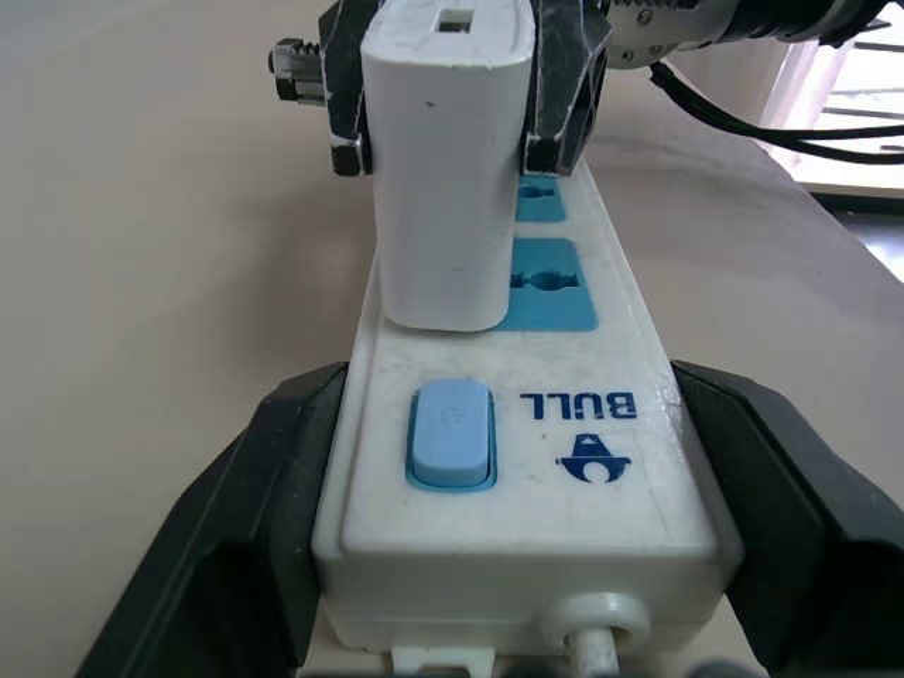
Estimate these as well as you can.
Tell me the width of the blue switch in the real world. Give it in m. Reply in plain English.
My estimate is 0.012 meters.

